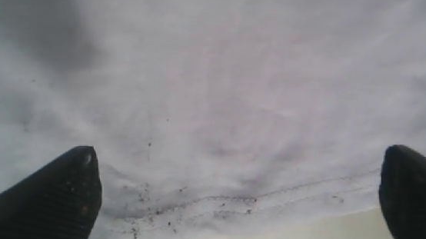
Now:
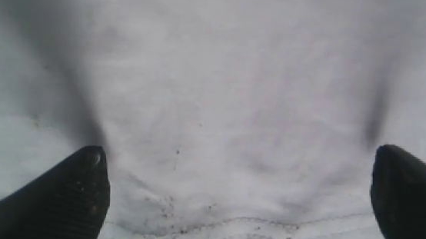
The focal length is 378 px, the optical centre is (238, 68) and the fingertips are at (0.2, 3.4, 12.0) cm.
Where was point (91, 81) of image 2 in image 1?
[73, 89]
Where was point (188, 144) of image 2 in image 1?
[158, 137]
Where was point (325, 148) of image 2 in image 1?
[272, 130]
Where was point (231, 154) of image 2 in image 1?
[195, 142]
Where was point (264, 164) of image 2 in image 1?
[223, 148]
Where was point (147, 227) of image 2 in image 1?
[127, 211]
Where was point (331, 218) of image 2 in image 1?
[283, 190]
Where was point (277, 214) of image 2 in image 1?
[237, 190]
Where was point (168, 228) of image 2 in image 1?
[145, 210]
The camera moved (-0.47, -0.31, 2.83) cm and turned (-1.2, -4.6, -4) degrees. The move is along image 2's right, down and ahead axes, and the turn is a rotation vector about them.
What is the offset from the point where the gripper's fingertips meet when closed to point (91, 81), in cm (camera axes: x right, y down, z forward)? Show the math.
Match in image 1: (73, 89)
Lens distortion: small, but the shift is too small to rely on once the turn is undone
Depth ≈ 11.9 cm
Right of the camera = (x − centre x) × depth / focal length = (91 − 238) × 11.9 / 378 = -4.6 cm
Down from the camera = (y − centre y) × depth / focal length = (81 − 68) × 11.9 / 378 = 0.4 cm
Offset = (right, down, depth) − fingertips = (-4.6, 0.4, 11.9) − (0.2, 3.4, 12.0) = (-4.8, -3.0, -0.1) cm
Would the fingertips close on that exact spot? no
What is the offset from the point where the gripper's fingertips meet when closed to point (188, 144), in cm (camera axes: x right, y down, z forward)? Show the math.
Match in image 1: (158, 137)
Lens distortion: small
Without the rotation = (158, 137) rotated by (1.2, 4.6, 4) degrees = (185, 123)
Disparity in y = 123 − 144 = -21 px
Pixels from centre = 123 − 68 = 55 px
Depth = (focal length × move down − pixels from centre × move ahead) / disparity = (378 × (-0.31) − 55 × 2.83) / (-21) = (-117.18 − 155.65) / (-21) = -272.83 / (-21) = 13.0 cm
Right of the camera = (x − centre x) × depth / focal length = (188 − 238) × 13.0 / 378 = -1.7 cm
Down from the camera = (y − centre y) × depth / focal length = (144 − 68) × 13.0 / 378 = 2.6 cm
Offset = (right, down, depth) − fingertips = (-1.7, 2.6, 13.0) − (0.2, 3.4, 12.0) = (-1.9, -0.8, 1.0) cm
Would the fingertips close on that exact spot? maybe
